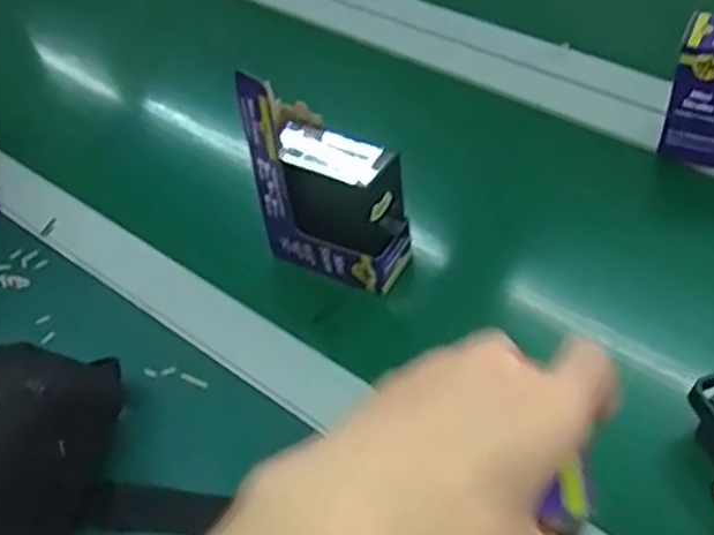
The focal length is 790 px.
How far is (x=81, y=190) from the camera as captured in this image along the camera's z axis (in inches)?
83.10

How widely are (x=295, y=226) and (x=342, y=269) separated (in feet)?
0.14

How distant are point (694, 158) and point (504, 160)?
0.67m

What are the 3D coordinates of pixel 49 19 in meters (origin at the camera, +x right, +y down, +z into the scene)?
(-0.663, -0.536, 1.720)

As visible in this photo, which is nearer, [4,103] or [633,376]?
[633,376]

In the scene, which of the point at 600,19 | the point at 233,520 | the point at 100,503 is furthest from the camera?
the point at 600,19

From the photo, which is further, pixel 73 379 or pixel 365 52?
pixel 365 52

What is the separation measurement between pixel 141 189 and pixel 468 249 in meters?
1.11

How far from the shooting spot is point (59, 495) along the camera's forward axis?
16.64 inches

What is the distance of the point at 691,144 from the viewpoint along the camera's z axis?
58.2cm

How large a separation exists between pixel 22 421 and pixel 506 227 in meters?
0.99

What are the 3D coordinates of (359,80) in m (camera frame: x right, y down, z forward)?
(0.004, -0.306, 1.283)

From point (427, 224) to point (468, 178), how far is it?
0.11 metres

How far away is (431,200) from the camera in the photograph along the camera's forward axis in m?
1.31

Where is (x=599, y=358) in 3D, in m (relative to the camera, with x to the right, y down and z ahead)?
(0.097, 0.036, 0.311)

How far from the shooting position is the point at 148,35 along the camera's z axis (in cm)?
179.2

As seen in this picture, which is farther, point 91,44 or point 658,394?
point 91,44

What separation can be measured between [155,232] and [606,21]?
60.20 inches

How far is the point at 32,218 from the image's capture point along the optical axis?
0.67m

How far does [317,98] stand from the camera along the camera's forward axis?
132.8 centimetres

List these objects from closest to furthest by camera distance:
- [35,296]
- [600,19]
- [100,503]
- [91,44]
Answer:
[100,503], [35,296], [600,19], [91,44]

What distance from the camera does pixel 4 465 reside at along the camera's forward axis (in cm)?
39.9

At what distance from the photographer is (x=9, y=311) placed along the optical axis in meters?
0.57
